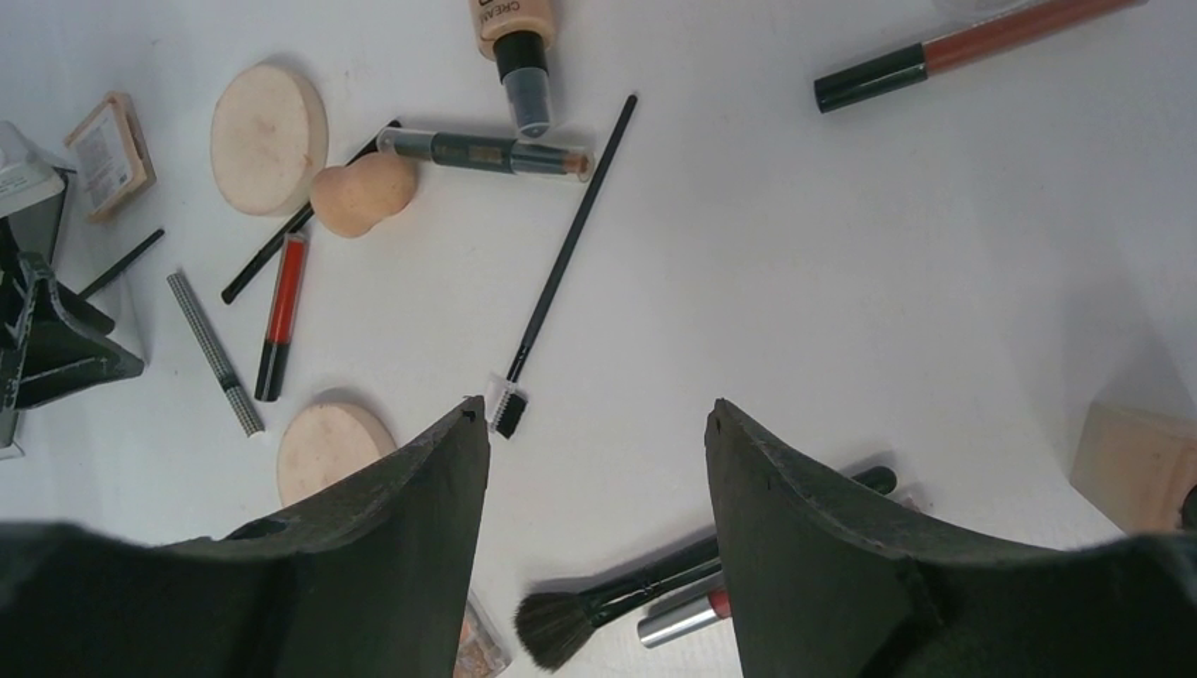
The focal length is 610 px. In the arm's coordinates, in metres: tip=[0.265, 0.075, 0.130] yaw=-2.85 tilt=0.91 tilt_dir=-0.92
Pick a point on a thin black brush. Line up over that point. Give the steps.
Thin black brush: pixel (504, 399)
Where the gripper would land: (719, 361)
Error right in the image ≈ -0.108 m
Error up in the image ≈ -0.023 m
Image right, in the arm's axes = (cos(yaw), sin(yaw)) = (cos(-2.85), sin(-2.85)) = (-0.958, -0.287)
Image up, in the arm's axes = (-sin(yaw), cos(yaw)) = (0.287, -0.958)
Move = error right × image right + error up × image up = -0.108 × (-0.958, -0.287) + (-0.023) × (0.287, -0.958) = (0.097, 0.053) m
New position = tip + move = (0.265, 0.075) + (0.097, 0.053) = (0.362, 0.128) m
Length of the move = √(0.097² + 0.053²) = 0.111 m
Lined up to begin with (within 0.02 m)? 0.111 ≥ 0.02, so no
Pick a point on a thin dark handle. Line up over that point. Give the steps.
Thin dark handle: pixel (630, 105)
Where the gripper would land: (719, 361)
Error right in the image ≈ -0.042 m
Error up in the image ≈ 0.115 m
Image right, in the arm's axes = (cos(yaw), sin(yaw)) = (cos(-2.85), sin(-2.85)) = (-0.958, -0.287)
Image up, in the arm's axes = (-sin(yaw), cos(yaw)) = (0.287, -0.958)
Move = error right × image right + error up × image up = -0.042 × (-0.958, -0.287) + 0.115 × (0.287, -0.958) = (0.073, -0.098) m
New position = tip + move = (0.265, 0.075) + (0.073, -0.098) = (0.338, -0.023) m
Length of the move = √(0.073² + (-0.098)²) = 0.122 m
Lined up to begin with (within 0.02 m)? 0.122 ≥ 0.02, so no
